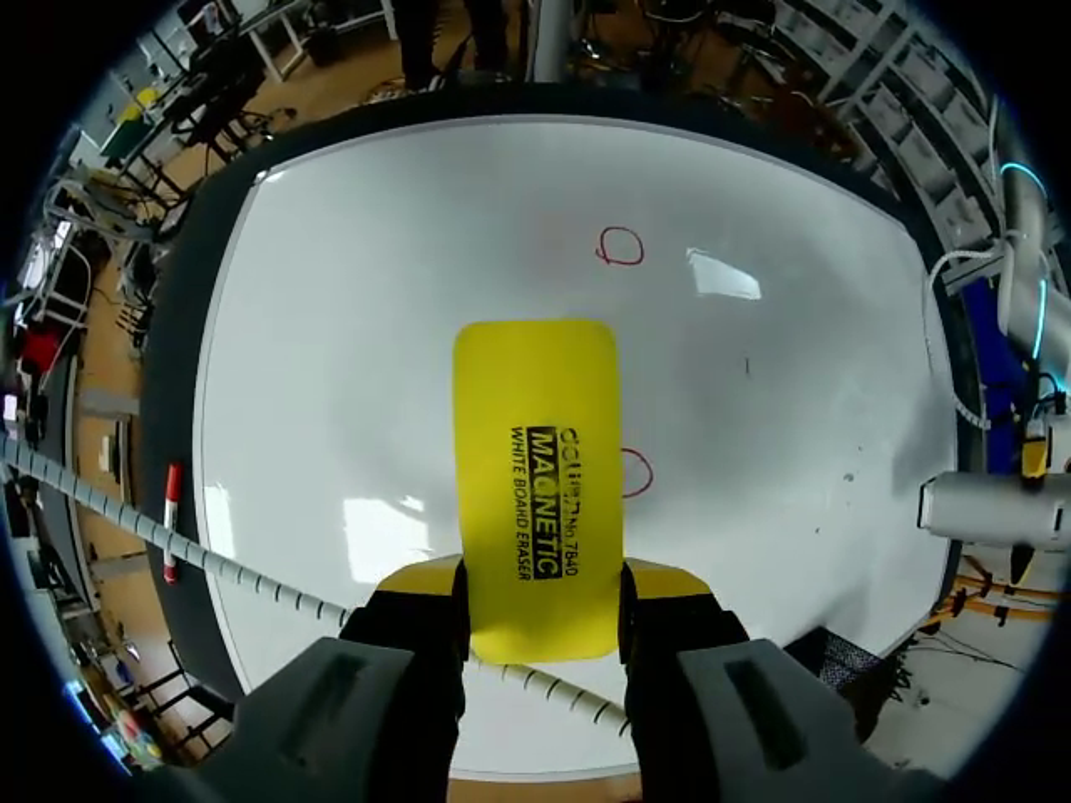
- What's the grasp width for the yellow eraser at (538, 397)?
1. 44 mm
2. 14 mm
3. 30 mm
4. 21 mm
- 1.
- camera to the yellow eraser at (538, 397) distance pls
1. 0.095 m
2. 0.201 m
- 1.
